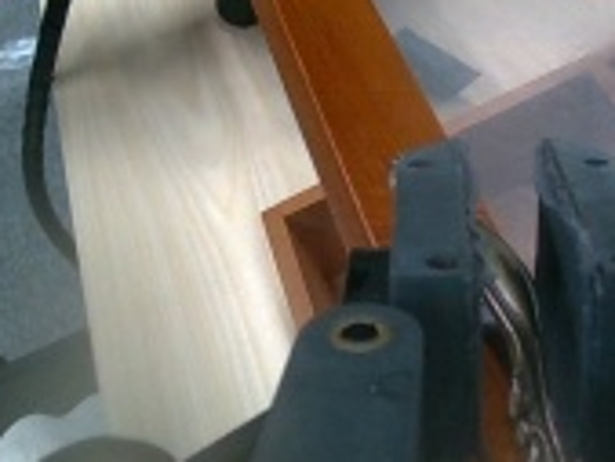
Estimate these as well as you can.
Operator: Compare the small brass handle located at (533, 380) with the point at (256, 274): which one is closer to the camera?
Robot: The small brass handle located at (533, 380)
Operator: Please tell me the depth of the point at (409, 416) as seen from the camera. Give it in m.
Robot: 0.062 m
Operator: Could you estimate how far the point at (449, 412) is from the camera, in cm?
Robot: 8.2 cm
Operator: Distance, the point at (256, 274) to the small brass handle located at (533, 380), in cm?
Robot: 25.0 cm
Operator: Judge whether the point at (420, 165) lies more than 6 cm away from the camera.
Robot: Yes
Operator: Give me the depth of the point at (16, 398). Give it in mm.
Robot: 541 mm
